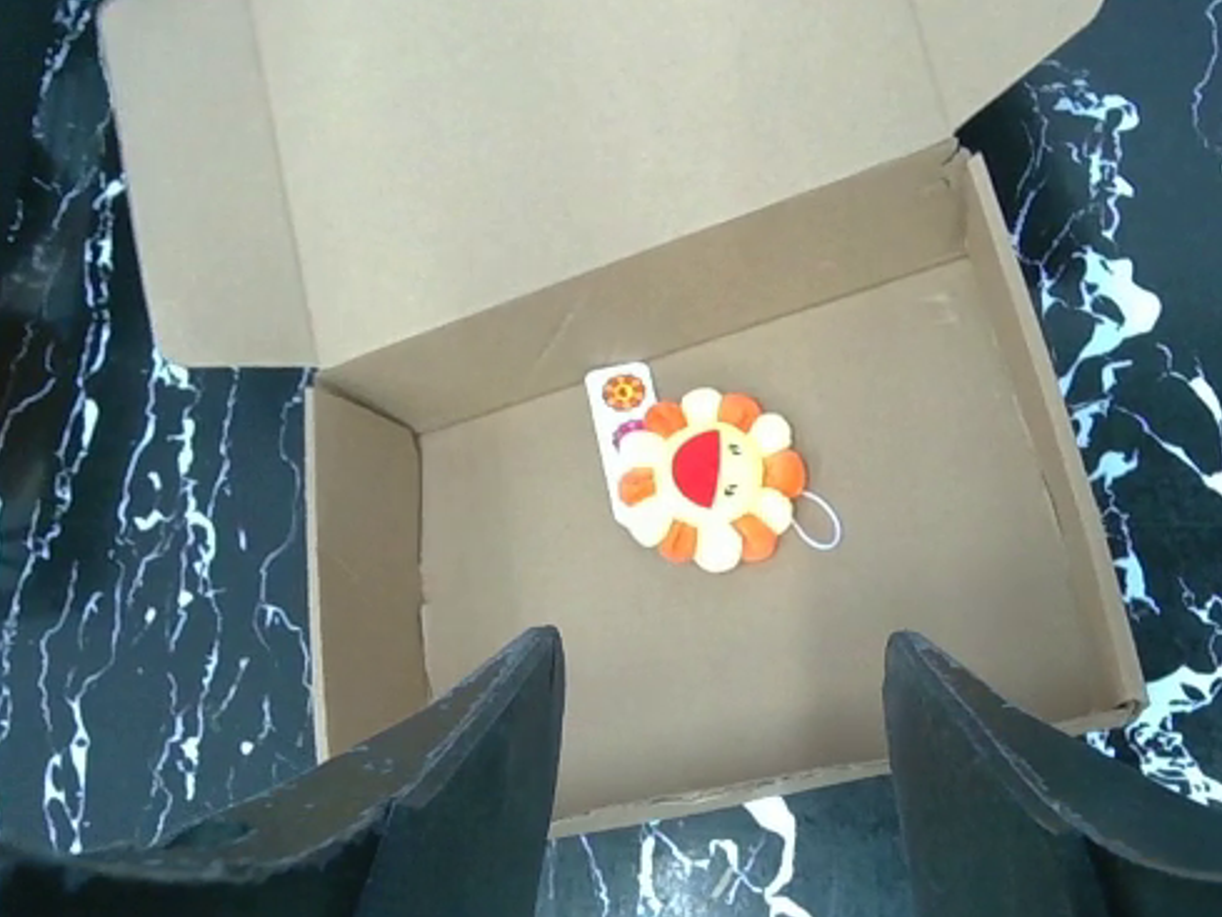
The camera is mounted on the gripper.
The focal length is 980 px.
The orange flower toy measures 68 mm across.
The orange flower toy seen at (x=713, y=478) lies at a distance from the box seen at (x=453, y=166) of about 151 mm.
From where the picture was taken, the box seen at (x=453, y=166) is about 361 mm away.
Along the camera's viewing axis, the orange flower toy is 353 mm out.
